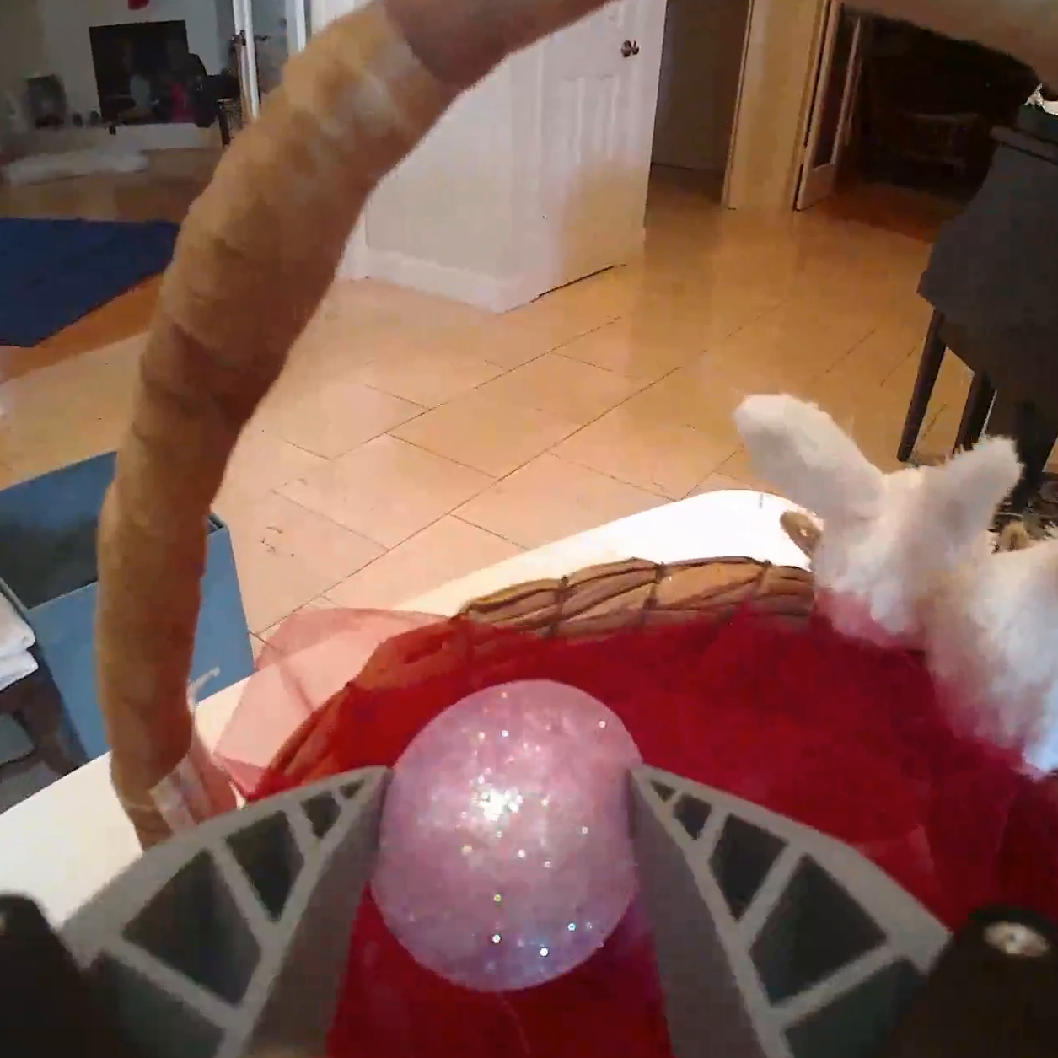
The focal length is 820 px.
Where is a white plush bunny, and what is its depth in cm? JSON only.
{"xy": [902, 529], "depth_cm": 20.4}
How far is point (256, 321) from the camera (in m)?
0.081
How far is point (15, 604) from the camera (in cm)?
112.0
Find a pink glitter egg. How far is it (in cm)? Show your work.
Location: (505, 866)
Edges: (500, 990), (509, 682)
Size in pixels = sqrt((509 - 500)**2 + (990 - 682)**2) = 308 px
Actual size ~ 4.6 cm
Distance = focal length * actual size / size in pixels = 820 * 4.6 / 308 = 12.2 cm
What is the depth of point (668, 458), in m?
2.206
